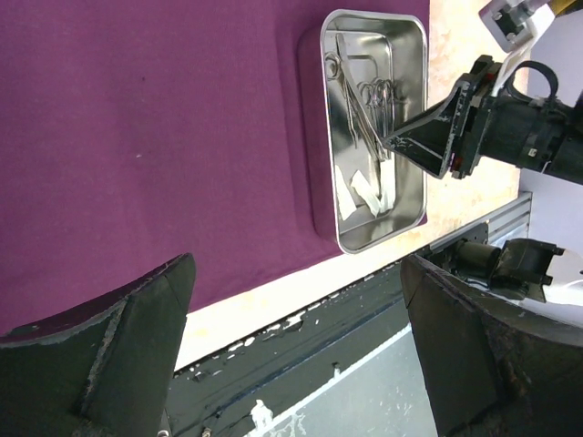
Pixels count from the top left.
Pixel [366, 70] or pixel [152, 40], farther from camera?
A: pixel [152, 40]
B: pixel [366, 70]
B
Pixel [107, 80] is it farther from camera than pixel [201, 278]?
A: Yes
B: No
B
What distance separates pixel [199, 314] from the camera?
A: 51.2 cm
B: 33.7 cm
B
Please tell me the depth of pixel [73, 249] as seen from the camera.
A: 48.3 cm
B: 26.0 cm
B
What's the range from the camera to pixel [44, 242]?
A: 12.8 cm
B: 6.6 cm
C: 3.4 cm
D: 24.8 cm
D
